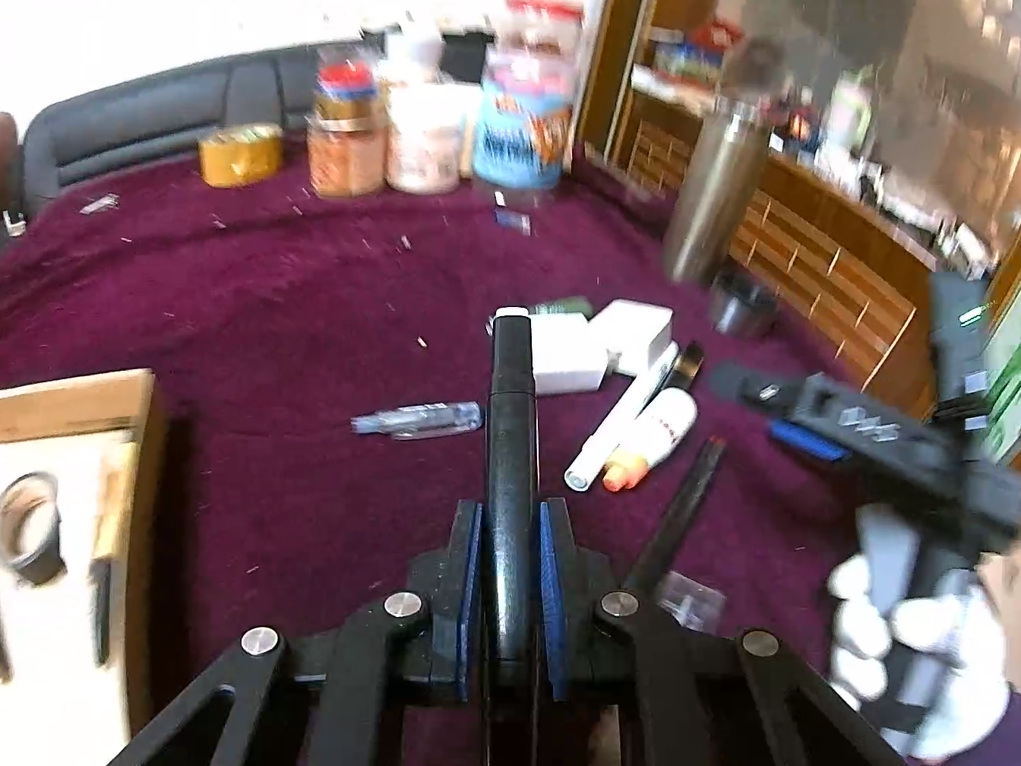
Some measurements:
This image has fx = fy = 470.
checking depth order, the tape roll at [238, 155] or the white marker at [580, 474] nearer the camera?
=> The white marker.
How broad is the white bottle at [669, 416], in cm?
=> 2.6 centimetres.
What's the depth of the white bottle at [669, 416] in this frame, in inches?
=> 9.9 inches.
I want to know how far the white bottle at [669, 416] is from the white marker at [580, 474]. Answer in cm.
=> 6.6 centimetres.
